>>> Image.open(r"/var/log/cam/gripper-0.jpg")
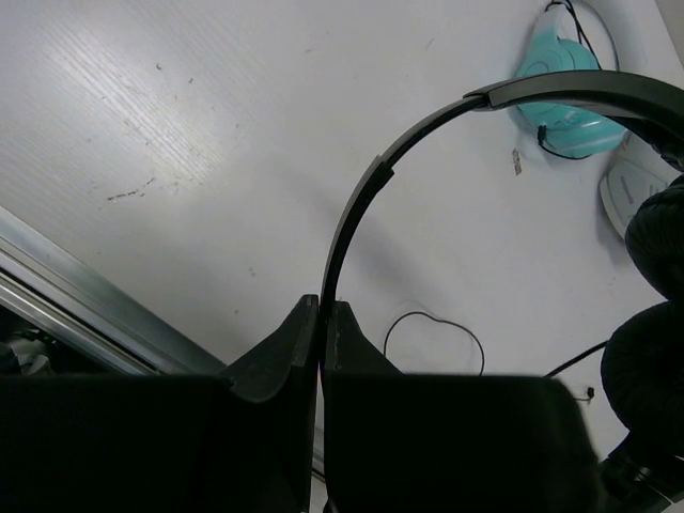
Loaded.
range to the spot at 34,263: 329 mm
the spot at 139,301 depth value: 360 mm
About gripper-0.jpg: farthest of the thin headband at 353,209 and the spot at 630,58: The spot at 630,58
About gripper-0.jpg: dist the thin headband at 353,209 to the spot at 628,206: 528 mm
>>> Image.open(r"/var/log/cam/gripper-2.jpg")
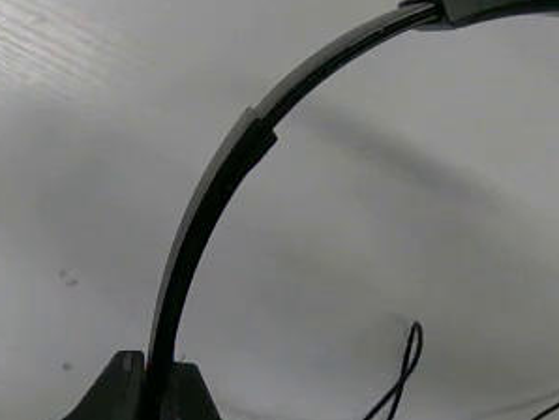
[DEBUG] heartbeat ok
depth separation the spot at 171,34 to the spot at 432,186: 48 mm
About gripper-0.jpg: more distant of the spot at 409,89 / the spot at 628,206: The spot at 628,206
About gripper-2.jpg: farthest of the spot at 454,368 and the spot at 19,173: The spot at 454,368
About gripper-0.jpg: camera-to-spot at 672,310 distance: 171 mm
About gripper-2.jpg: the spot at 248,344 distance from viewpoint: 338 mm
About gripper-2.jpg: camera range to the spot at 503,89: 360 mm
